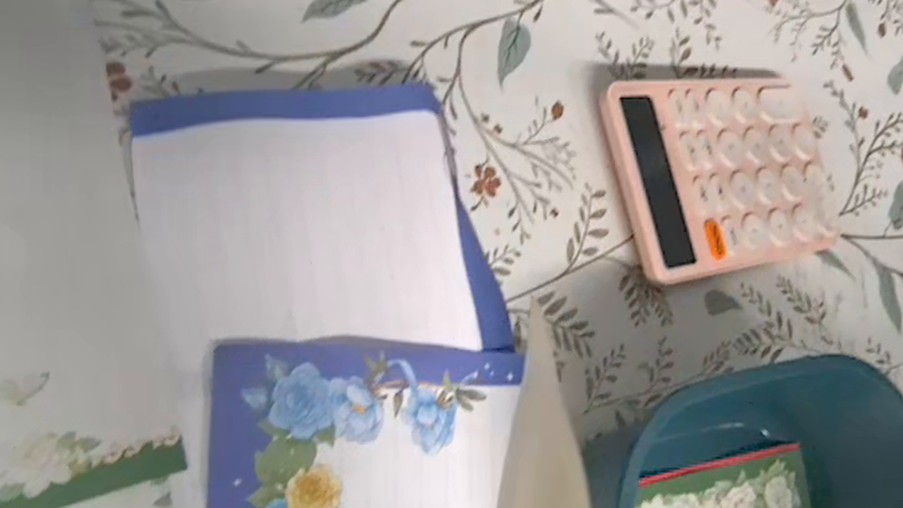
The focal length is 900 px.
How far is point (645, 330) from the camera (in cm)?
38.8
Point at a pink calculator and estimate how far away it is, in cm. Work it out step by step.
Pixel: (722, 170)
Edges: (699, 75), (740, 269)
Size in pixels = √((740 - 699)² + (269 - 75)²) = 198 px
Real size ≈ 8.8 cm
Distance = focal length × real size / size in pixels = 900 × 8.8 / 198 = 40.0 cm
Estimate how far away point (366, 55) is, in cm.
34.7
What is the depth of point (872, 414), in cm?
37.5
